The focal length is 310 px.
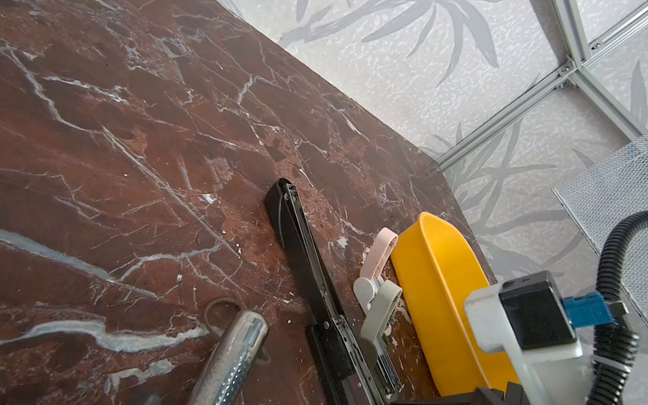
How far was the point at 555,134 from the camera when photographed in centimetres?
80.8

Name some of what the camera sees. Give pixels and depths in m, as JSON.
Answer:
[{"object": "chrome tool handle", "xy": [218, 386], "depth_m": 0.167}]

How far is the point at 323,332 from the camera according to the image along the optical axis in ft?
0.87

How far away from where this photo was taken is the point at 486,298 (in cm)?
17.5

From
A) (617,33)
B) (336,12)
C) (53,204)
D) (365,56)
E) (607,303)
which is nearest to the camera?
(607,303)

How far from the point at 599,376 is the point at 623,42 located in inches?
35.90

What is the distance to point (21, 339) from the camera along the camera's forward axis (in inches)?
5.72

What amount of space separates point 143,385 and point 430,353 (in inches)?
12.21

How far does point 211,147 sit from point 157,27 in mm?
154

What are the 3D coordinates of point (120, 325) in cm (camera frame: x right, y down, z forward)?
(-12.1, 6.9, 17.7)

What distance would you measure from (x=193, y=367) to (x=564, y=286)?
81.8 centimetres

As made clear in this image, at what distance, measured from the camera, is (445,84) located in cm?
78.2

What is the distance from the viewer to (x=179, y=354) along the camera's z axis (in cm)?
19.0

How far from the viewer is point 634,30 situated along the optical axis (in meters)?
0.74

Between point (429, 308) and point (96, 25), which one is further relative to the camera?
point (429, 308)

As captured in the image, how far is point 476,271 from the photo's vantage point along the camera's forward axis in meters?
0.49

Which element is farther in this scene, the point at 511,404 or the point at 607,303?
the point at 511,404

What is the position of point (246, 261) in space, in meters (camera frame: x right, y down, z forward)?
(-0.068, 0.049, 0.267)
